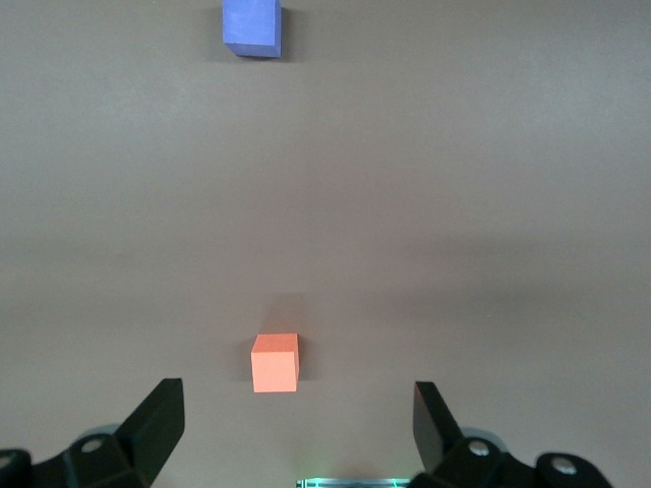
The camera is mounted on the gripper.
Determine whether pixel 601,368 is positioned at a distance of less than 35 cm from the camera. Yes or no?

no

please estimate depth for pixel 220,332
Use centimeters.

~60.0 cm

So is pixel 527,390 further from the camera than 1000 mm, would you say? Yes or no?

no

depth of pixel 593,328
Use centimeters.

~60.6 cm

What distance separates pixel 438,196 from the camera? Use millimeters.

~554 mm

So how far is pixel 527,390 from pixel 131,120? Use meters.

~0.719 m

